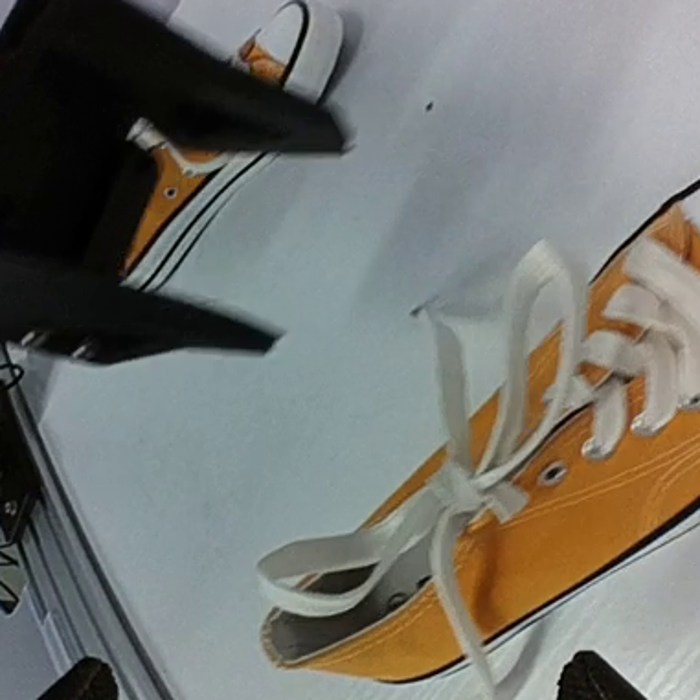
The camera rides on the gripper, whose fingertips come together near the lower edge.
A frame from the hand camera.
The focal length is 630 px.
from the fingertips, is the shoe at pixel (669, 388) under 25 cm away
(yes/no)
yes
